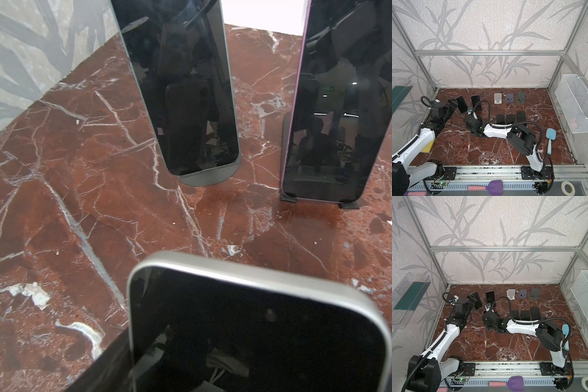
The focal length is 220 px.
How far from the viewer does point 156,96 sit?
0.591 ft

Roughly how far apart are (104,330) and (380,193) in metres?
0.284

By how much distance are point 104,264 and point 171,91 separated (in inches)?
6.36

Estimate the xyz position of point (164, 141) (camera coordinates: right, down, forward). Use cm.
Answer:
(-2.6, -4.4, 19.8)

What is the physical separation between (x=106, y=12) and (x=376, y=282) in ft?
2.151

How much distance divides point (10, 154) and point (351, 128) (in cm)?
40.3

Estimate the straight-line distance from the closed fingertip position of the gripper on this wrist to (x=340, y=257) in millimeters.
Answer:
144

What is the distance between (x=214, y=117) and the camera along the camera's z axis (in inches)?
7.47

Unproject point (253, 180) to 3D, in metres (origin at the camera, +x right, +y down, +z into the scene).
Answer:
(0.064, -0.016, 0.237)

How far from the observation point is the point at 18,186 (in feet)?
1.000

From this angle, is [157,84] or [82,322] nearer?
[157,84]

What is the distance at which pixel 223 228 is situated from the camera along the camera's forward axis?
0.218m

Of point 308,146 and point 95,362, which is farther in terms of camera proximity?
point 308,146

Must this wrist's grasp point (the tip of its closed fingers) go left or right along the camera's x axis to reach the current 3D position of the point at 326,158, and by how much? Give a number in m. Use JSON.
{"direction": "right", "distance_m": 0.093}

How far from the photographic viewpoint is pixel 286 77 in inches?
12.08

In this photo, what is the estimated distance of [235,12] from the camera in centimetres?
42.1

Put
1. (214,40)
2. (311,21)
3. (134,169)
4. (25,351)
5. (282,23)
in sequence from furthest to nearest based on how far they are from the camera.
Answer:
(282,23)
(134,169)
(25,351)
(214,40)
(311,21)

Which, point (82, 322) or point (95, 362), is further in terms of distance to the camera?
point (82, 322)

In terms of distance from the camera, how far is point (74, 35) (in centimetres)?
48.0

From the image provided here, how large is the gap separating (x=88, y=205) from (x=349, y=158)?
266 millimetres

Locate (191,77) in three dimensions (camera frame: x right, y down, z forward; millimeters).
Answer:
(-2, -85, 174)

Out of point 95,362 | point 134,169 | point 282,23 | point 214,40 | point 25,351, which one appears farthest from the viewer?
point 282,23

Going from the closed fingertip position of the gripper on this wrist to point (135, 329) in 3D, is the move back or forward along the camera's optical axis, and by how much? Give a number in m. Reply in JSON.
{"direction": "back", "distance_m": 0.021}

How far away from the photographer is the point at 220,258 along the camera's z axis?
20.5 cm

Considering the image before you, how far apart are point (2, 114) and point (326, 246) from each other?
53.4cm

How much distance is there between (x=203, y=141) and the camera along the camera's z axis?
0.656 feet

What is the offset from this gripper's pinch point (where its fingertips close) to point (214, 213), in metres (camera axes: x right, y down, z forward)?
(0.005, -0.034, 0.135)
